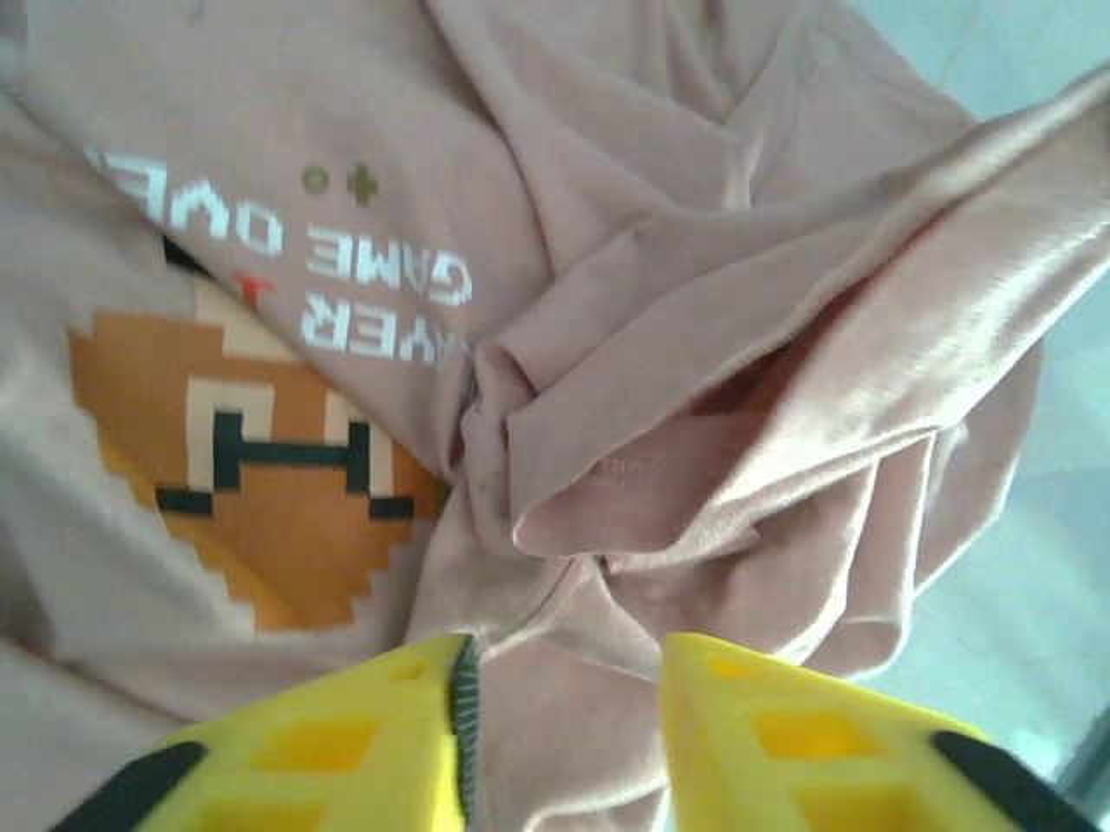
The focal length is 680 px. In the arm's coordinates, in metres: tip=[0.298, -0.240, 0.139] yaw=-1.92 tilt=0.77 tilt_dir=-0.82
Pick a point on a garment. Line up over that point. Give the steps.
Garment: pixel (621, 267)
Spot straight below the gripper: (427, 624)
Error right in the image ≈ 0.052 m
Error up in the image ≈ 0.101 m
Image right, in the arm's axes = (cos(yaw), sin(yaw)) = (cos(-1.92), sin(-1.92)) = (-0.342, -0.940)
Image up, in the arm's axes = (-sin(yaw), cos(yaw)) = (0.940, -0.342)
Move = error right × image right + error up × image up = 0.052 × (-0.342, -0.940) + 0.101 × (0.940, -0.342) = (0.077, -0.083) m
Target = tip + move = (0.298, -0.240) + (0.077, -0.083) = (0.375, -0.323) m
Length of the move = √(0.077² + (-0.083)²) = 0.113 m
Lined up before the move (within 0.02 m)? 0.113 ≥ 0.02, so no
